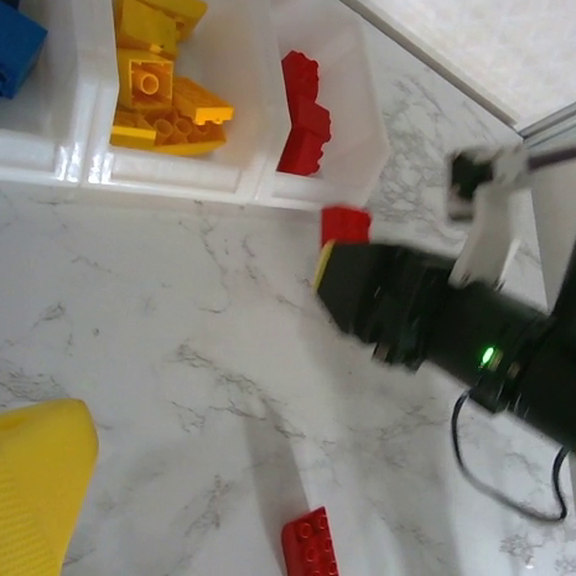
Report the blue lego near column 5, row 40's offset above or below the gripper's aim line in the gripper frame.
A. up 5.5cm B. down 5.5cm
A

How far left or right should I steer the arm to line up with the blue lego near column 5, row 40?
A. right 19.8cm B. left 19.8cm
B

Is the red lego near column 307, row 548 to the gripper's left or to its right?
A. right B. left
B

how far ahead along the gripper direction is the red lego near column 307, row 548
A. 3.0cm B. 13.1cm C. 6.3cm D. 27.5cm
B

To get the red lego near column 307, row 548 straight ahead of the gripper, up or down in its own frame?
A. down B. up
A

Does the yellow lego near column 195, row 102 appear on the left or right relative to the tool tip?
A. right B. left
B

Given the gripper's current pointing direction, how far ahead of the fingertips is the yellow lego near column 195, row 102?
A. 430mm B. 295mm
B

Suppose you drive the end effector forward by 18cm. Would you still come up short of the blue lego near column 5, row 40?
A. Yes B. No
A

